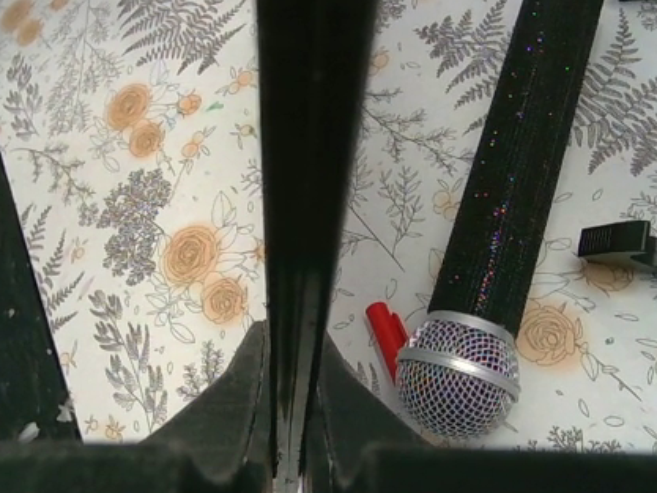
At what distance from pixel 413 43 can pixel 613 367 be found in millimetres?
215

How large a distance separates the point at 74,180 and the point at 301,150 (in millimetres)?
429

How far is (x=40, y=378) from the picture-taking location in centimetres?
38.0

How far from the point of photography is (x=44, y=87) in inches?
19.64

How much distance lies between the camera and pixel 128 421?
342 mm

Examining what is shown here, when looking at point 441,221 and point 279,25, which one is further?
point 441,221

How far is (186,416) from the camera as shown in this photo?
0.09 metres

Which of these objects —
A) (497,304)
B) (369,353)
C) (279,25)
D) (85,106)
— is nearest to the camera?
(279,25)

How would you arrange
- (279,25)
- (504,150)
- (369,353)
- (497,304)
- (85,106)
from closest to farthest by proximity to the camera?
(279,25) < (497,304) < (504,150) < (369,353) < (85,106)

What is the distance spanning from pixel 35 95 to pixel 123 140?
0.414ft

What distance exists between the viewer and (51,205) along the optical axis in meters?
0.44

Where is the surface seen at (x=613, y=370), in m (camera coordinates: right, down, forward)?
(0.119, 0.052, 0.263)

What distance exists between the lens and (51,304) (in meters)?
0.40

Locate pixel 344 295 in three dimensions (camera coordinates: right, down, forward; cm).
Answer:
(0.8, 2.6, 32.4)

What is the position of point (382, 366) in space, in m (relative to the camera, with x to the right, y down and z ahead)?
(0.026, 0.058, 0.301)

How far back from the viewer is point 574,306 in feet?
0.92

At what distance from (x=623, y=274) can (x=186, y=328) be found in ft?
0.74

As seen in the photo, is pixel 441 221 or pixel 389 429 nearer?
pixel 389 429

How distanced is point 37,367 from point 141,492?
0.40 m

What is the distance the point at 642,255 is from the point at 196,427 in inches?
8.81

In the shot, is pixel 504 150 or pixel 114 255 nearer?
pixel 504 150

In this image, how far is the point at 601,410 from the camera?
0.26 m

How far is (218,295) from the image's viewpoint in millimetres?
353
